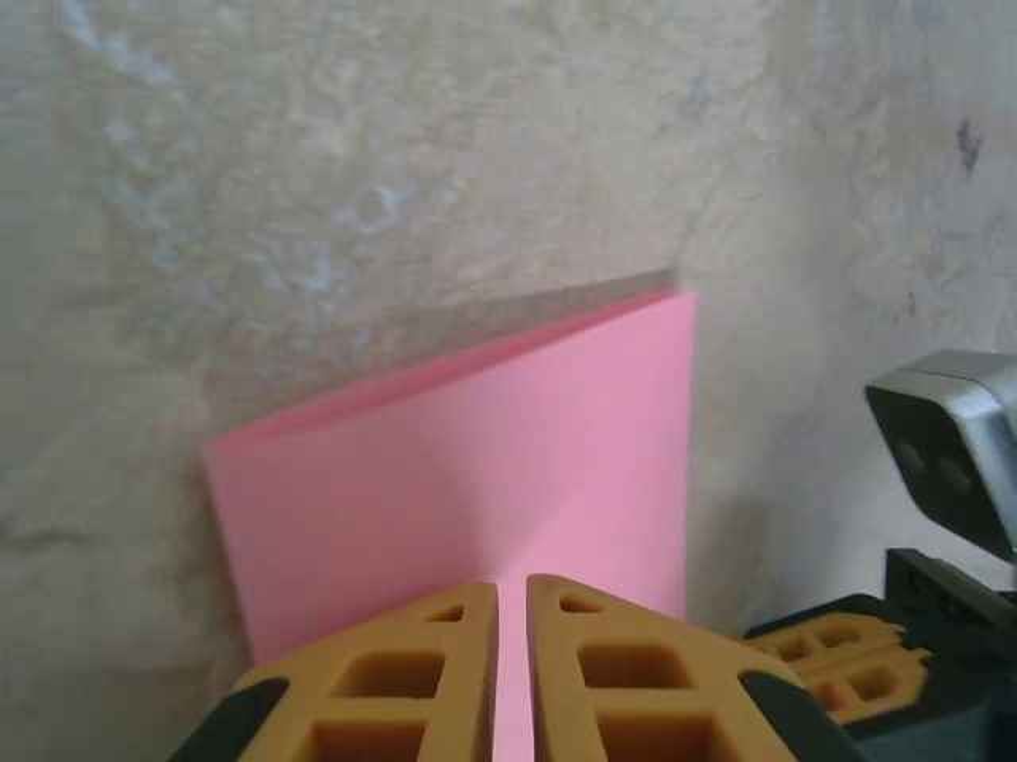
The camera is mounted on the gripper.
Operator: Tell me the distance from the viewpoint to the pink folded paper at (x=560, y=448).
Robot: 11.5 cm
